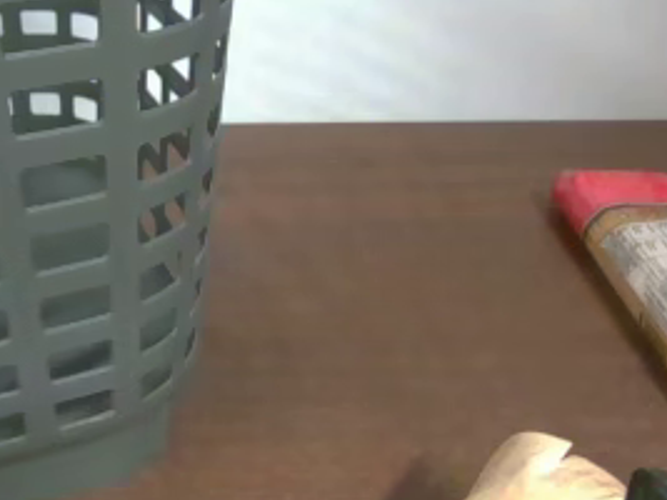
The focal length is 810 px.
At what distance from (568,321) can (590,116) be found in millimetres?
284

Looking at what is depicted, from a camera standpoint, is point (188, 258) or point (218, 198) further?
point (218, 198)

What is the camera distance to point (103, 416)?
0.284m

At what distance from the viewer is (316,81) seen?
0.614m

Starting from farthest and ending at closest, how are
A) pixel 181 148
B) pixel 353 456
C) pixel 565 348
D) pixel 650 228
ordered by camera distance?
pixel 650 228 → pixel 565 348 → pixel 353 456 → pixel 181 148

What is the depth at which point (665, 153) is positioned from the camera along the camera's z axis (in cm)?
61.2

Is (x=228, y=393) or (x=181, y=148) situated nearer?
(x=181, y=148)

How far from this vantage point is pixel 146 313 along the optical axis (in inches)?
10.46

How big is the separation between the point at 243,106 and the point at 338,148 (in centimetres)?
8.6

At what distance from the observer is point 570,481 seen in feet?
0.847

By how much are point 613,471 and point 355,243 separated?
7.51 inches

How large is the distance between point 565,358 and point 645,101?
334mm

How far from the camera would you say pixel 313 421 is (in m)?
0.351

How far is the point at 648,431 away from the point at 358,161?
276mm

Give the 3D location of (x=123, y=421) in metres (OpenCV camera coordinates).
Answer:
(-0.078, 0.063, 0.293)

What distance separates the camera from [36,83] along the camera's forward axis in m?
0.195

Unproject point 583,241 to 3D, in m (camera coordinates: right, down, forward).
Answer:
(0.140, -0.006, 0.494)

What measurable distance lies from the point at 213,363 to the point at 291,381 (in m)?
0.037

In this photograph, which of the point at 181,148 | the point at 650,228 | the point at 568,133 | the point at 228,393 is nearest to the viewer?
the point at 181,148

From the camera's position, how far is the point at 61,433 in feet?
0.912

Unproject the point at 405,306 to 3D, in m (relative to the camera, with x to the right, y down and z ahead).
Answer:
(0.035, 0.028, 0.428)

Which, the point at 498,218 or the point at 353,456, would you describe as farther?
the point at 498,218

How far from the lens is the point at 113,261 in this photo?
24.4 centimetres
